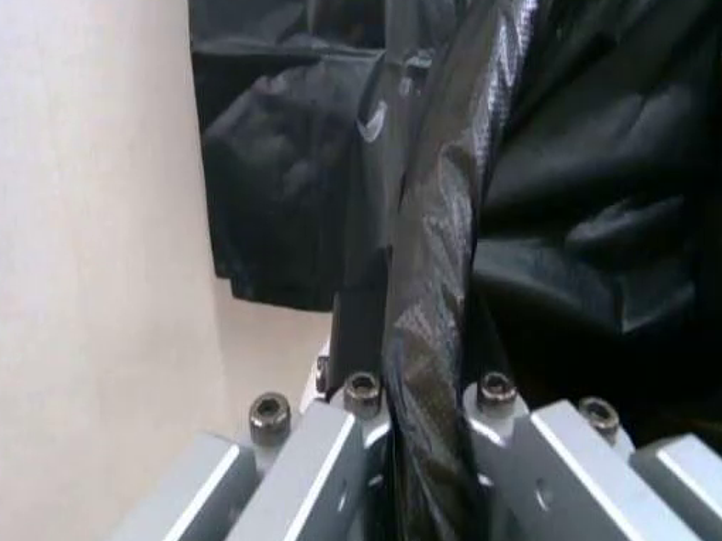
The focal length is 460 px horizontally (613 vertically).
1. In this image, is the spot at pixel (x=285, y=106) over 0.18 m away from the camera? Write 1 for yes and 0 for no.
1
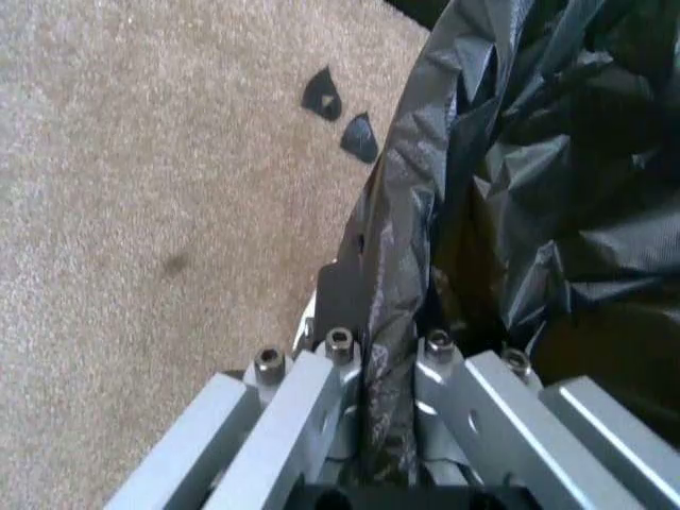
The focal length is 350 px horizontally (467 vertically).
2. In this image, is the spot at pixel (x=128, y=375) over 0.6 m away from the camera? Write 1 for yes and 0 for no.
0
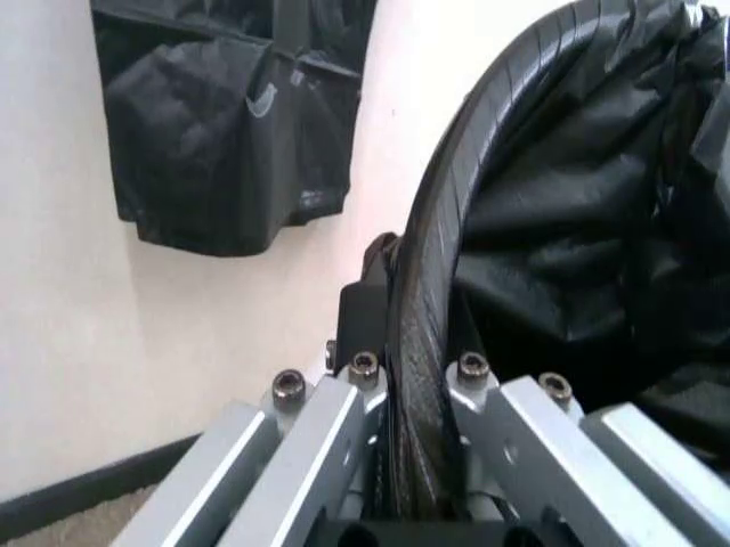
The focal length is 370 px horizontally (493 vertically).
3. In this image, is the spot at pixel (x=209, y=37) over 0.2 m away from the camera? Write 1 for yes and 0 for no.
1
